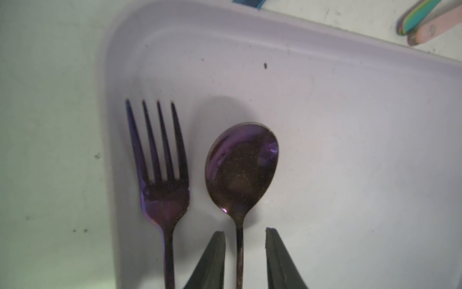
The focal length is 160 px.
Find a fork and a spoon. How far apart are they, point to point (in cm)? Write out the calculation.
Fork: pixel (164, 196), depth ~ 8.3 cm
Spoon: pixel (241, 163), depth ~ 8.3 cm
Gap across the image ~ 4.3 cm
Depth gap = 8.3 - 8.3 = 0.0 cm
Straight-line distance = sqrt(gap across the image**2 + depth gap**2) = sqrt(4.3**2 + 0.0**2) = 4.3 cm
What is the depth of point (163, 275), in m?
0.09
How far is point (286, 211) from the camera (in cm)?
11.2
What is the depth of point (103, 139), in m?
0.07
